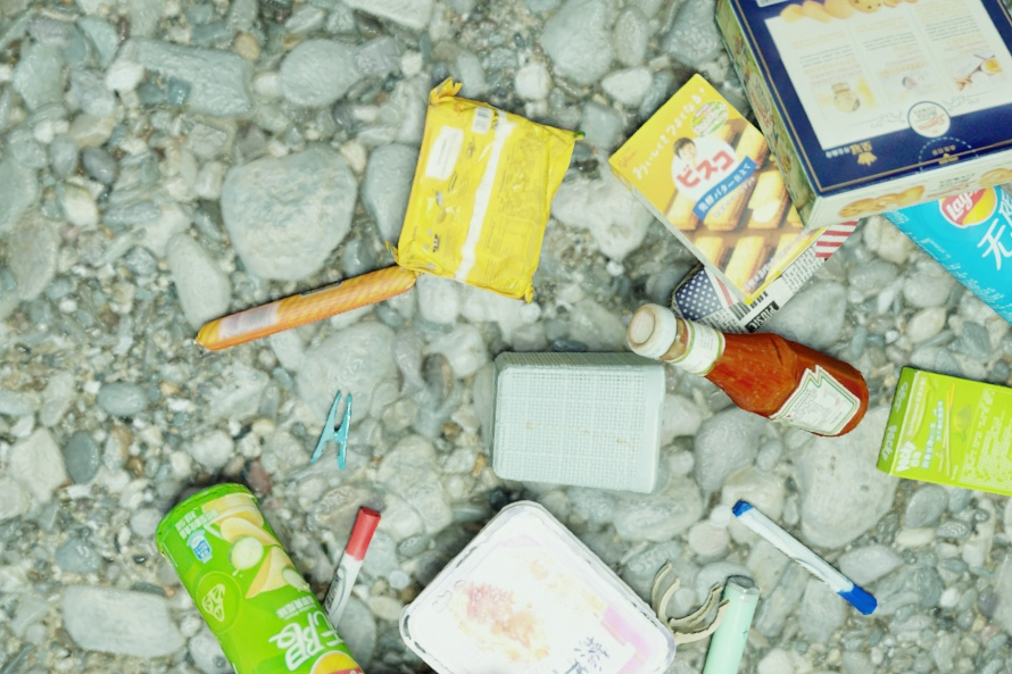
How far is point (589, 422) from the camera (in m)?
0.685
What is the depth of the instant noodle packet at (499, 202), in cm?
71.0
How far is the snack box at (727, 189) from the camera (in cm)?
71.9
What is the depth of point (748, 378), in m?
0.693
